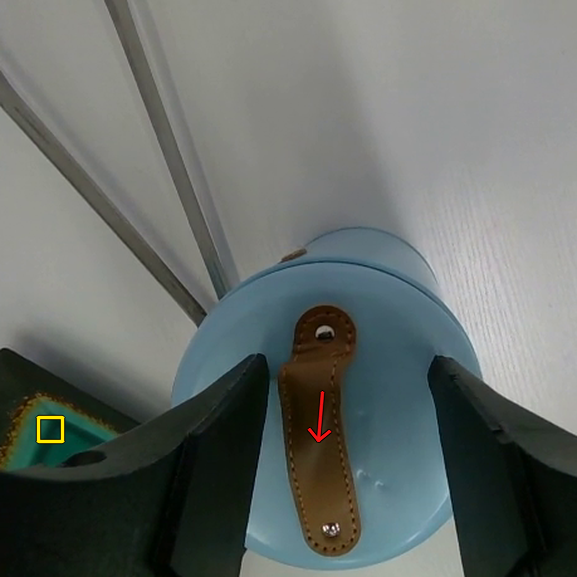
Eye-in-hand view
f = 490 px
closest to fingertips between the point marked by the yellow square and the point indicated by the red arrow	point indicated by the red arrow
